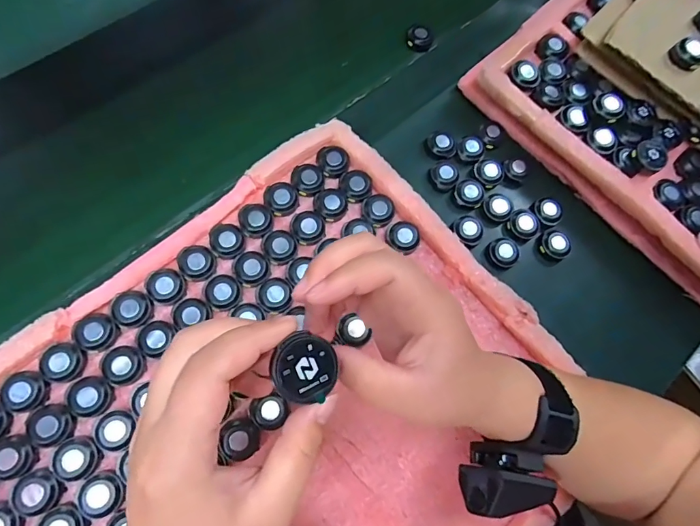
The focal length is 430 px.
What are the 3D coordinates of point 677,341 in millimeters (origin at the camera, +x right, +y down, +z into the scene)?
(327, 78, 425)

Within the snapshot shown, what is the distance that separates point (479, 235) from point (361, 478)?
23.8 cm

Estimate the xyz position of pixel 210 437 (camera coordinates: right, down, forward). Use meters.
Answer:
(-0.053, 0.066, 0.160)

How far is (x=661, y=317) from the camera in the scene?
42.9 centimetres

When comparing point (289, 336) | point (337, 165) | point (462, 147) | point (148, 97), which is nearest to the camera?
point (289, 336)

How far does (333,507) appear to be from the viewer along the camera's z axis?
324mm

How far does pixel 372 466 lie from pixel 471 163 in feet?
0.982

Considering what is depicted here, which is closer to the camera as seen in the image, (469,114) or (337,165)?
(337,165)

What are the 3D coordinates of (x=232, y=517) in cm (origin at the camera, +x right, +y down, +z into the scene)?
(-4.5, 9.7, 16.3)

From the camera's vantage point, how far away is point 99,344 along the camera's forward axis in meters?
0.327

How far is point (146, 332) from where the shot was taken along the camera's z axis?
0.335m

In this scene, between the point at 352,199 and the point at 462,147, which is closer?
the point at 352,199

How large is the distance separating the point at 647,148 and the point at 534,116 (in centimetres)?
10.7

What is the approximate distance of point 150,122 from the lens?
1.609 ft

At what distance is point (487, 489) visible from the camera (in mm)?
260

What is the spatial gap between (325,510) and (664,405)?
0.267 metres

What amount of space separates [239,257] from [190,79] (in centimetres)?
26.9

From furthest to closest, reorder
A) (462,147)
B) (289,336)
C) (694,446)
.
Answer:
(462,147)
(694,446)
(289,336)

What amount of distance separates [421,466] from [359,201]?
0.231m

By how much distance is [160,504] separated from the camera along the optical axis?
154mm

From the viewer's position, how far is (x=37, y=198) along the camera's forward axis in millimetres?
456

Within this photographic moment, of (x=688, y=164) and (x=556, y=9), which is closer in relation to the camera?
(x=688, y=164)

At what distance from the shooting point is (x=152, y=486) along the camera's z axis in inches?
5.98
